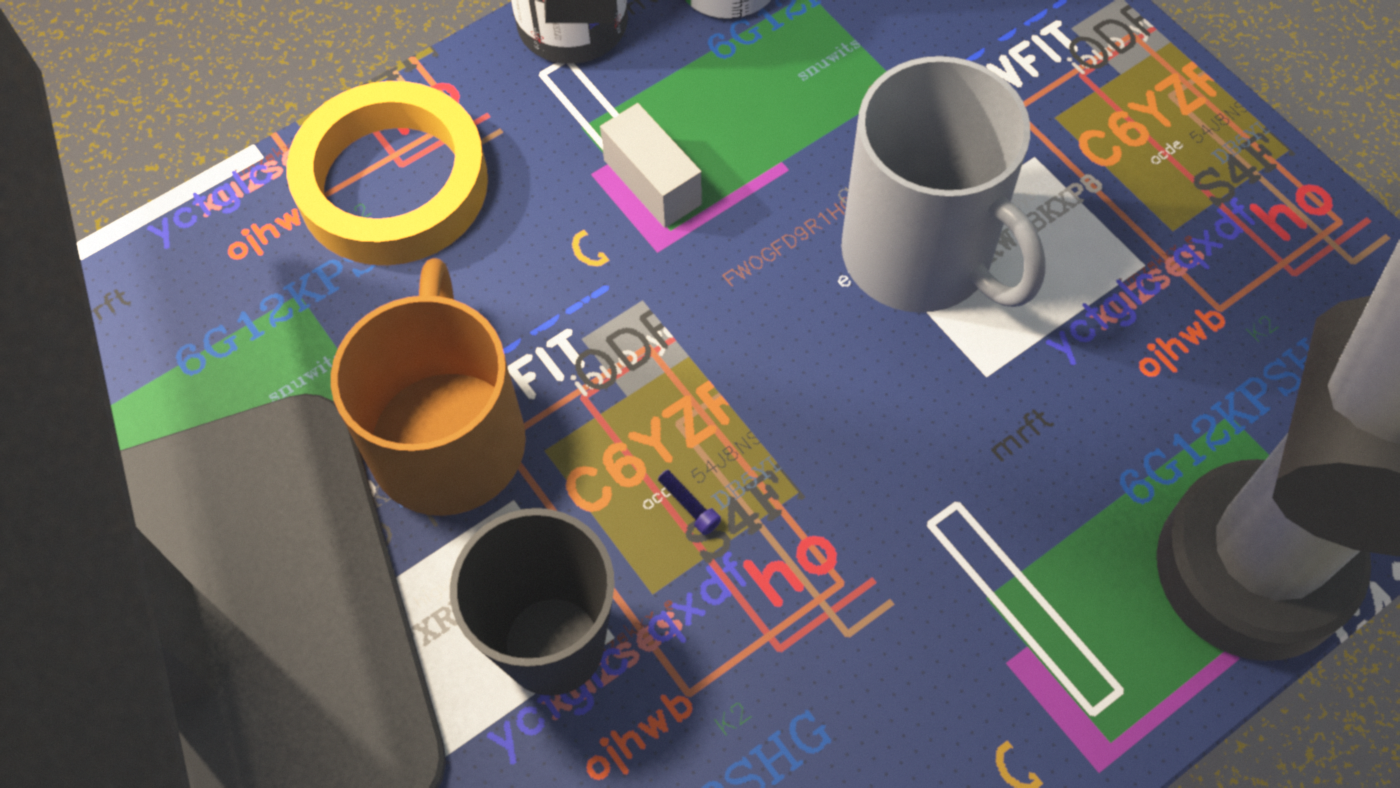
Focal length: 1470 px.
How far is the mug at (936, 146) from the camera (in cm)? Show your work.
Real span ≈ 12.9 cm
Edge pixels: (931, 57), (947, 308)
Span in pixels = √((947 - 931)² + (308 - 57)²) = 252 px
Depth = focal length · real span / span in pixels = 1470 · 12.9 / 252 = 75.2 cm
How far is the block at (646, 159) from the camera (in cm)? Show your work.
Real span ≈ 6.4 cm
Edge pixels: (611, 119), (691, 209)
Span in pixels = √((691 - 611)² + (209 - 119)²) = 120 px
Depth = focal length · real span / span in pixels = 1470 · 6.4 / 120 = 78.4 cm
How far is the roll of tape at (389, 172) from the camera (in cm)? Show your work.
Real span ≈ 10.1 cm
Edge pixels: (294, 199), (481, 148)
Span in pixels = √((481 - 294)² + (199 - 148)²) = 194 px
Depth = focal length · real span / span in pixels = 1470 · 10.1 / 194 = 76.5 cm
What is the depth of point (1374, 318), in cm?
49.0
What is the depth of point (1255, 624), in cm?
65.5
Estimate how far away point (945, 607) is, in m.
0.696
